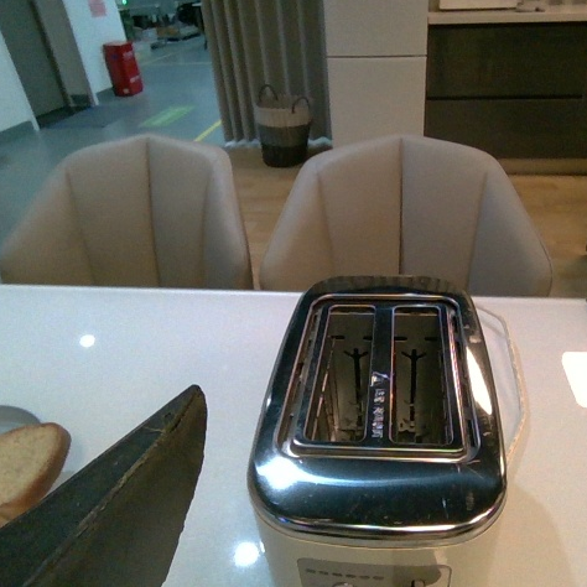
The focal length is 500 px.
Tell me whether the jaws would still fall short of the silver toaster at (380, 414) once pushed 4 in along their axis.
Yes
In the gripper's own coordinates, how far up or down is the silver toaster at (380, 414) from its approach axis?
Down by 6.0 in
